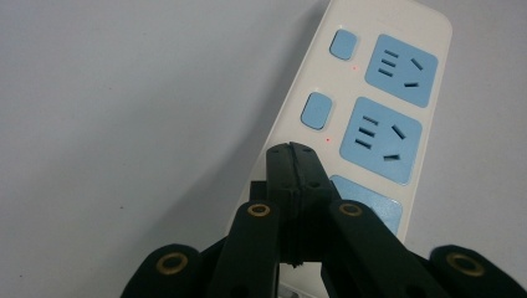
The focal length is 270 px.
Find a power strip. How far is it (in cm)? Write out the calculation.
Pixel: (359, 106)
Endpoints: (289, 93), (429, 125)
Apparent size = √((429 − 289)² + (125 − 93)²) = 144 px
Actual size ≈ 7.1 cm
Distance from the camera = focal length × actual size / apparent size = 270 × 7.1 / 144 = 13.3 cm
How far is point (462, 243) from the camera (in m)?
0.145
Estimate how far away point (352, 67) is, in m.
0.137
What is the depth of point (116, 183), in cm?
13.5
